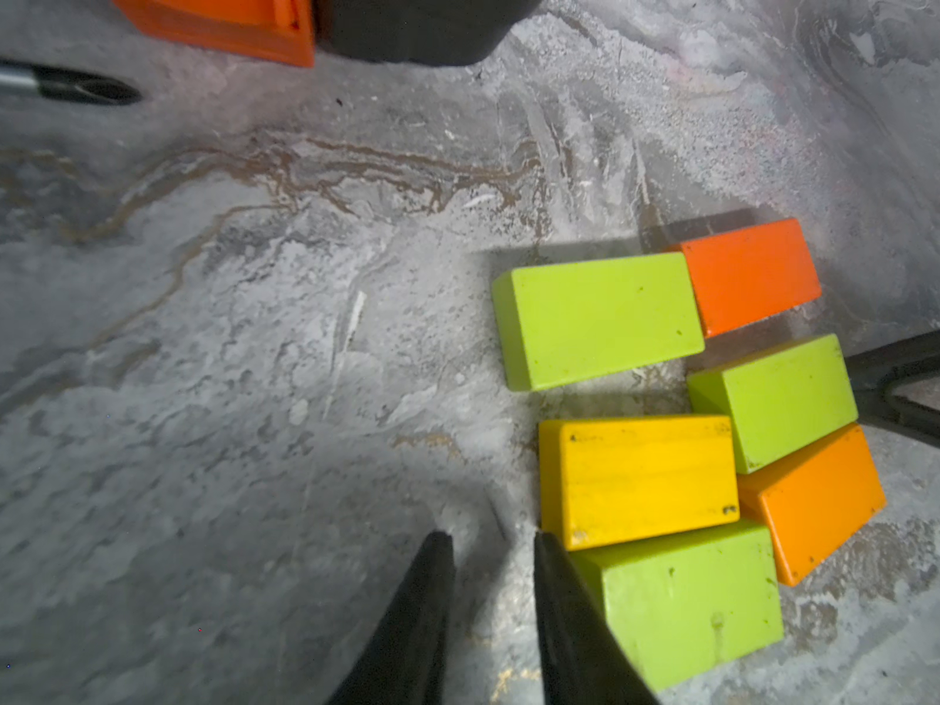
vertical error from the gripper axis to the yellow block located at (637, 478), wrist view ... Up: 1.2 cm
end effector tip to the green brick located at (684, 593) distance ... 4.7 cm
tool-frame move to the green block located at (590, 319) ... Right: 2.5 cm; up: 4.4 cm; forward: 3.2 cm
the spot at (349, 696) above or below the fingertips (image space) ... Below
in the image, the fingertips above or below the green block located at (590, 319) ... Below
